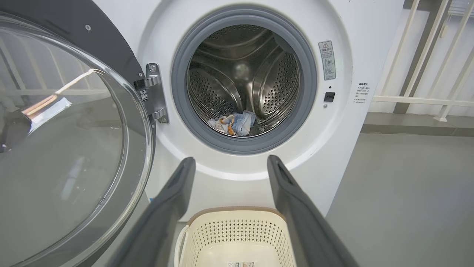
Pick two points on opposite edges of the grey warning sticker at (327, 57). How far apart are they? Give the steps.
Physical span ≈ 8.0 cm
Opposite edges: (324, 41), (331, 79)
Span in the image = √((331 − 324)² + (79 − 41)²) = 39 px
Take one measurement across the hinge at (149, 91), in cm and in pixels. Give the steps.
Physical span ≈ 10.5 cm
Opposite edges: (145, 70), (154, 119)
Span in the image = √((154 − 145)² + (119 − 70)²) = 50 px
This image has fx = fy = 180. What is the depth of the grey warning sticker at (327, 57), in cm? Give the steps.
Distance from the camera = focal length × physical span / span in the image = 180 × 8.0 / 39 = 36.9 cm
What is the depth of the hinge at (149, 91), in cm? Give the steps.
Distance from the camera = focal length × physical span / span in the image = 180 × 10.5 / 50 = 37.8 cm
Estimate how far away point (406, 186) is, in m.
0.780
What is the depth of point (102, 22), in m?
0.254
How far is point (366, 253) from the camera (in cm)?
53.1
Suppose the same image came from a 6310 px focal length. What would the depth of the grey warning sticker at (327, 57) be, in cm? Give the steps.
Distance from the camera = focal length × physical span / span in the image = 6310 × 8.0 / 39 = 1294.4 cm
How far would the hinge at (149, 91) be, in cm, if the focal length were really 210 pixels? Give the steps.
Distance from the camera = focal length × physical span / span in the image = 210 × 10.5 / 50 = 44.1 cm
